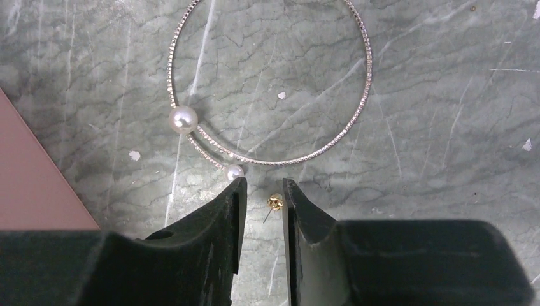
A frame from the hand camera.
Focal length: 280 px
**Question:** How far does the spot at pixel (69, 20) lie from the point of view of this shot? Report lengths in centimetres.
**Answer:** It's 15.3 cm away.

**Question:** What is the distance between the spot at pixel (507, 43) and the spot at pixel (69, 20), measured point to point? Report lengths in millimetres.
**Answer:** The distance is about 231 mm.

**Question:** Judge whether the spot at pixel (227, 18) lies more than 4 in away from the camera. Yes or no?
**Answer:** yes

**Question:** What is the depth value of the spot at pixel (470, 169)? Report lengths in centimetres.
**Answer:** Depth: 15.2 cm.

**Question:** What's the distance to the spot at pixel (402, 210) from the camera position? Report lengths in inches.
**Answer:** About 6.4 in.

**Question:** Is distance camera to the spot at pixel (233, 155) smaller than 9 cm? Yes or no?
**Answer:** no

